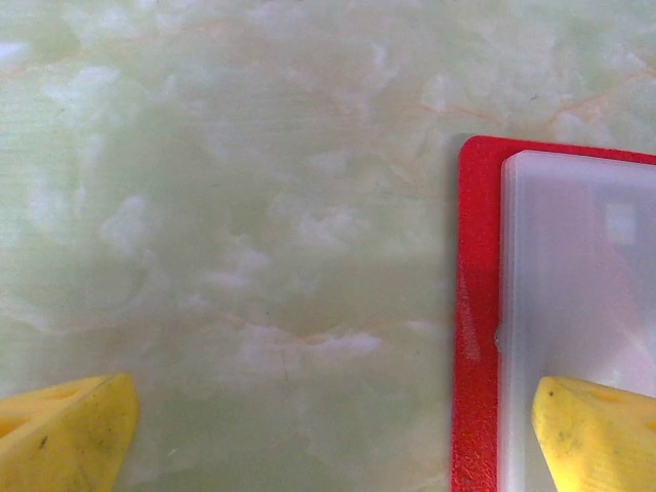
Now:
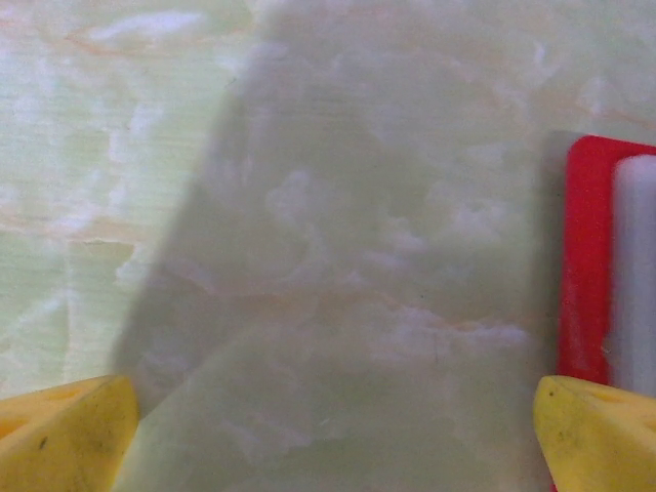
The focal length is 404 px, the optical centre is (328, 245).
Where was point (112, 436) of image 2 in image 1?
on the gripper
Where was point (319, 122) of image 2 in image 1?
[154, 145]
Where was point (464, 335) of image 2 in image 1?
[314, 348]
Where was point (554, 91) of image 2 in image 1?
[396, 93]
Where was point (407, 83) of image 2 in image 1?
[245, 97]
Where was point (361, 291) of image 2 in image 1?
[204, 314]
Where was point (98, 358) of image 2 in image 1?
out of view
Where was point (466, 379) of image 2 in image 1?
[319, 393]
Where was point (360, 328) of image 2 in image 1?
[205, 352]
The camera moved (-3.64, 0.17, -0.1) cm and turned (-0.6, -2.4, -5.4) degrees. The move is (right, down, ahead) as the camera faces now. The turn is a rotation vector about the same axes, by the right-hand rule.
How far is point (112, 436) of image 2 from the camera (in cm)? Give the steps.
Same point in image 1: it moves with the camera, so can't triangulate
Depth by eye ≈ 8.7 cm
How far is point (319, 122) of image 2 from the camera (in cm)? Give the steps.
Same point in image 1: (154, 145)
Lens distortion: small
Corrected for the turn = (154, 145) rotated by (0.6, 2.4, 5.4) degrees = (183, 127)
Disparity in x = 183 − 319 = -136 px
Pixels from centre = 183 − 328 = -145 px
Depth = (focal length × move right − pixels from centre × move ahead) ÷ disparity = (404 × (-3.64) − (-145) × (-0.1)) ÷ (-136) = (-1470.56 − 14.5) ÷ (-136) = -1485.06 ÷ (-136) = 10.9 cm
